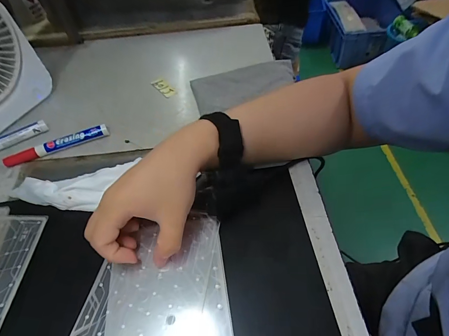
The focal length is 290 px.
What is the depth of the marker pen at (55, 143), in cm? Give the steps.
Edges: (3, 163), (108, 128)
Real span across the line of sight ≈ 15.4 cm
Apparent span = √((108 − 3)² + (163 − 128)²) = 111 px
Distance = focal length × real span ÷ apparent span = 290 × 15.4 ÷ 111 = 40.2 cm
